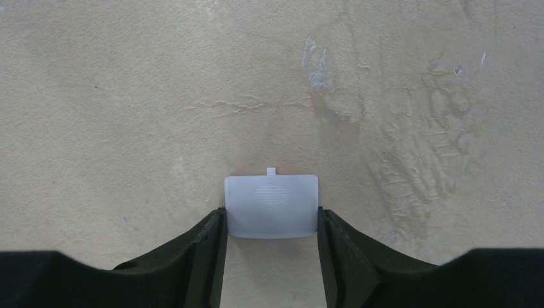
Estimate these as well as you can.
Length of the straight line joining the point at (x=305, y=115) and the point at (x=224, y=25) (centimeters)? ~5.8 centimeters
Please verify whether the lens is less than 7 centimeters from the point at (x=46, y=145). Reply YES or NO. NO
how far past the point at (x=224, y=25) is the point at (x=103, y=241), depth-wise
Use centimeters. ~2.6 centimeters
What's the straight distance from the point at (x=46, y=145) over to the point at (x=185, y=195) (centimeters)? ~7.6 centimeters
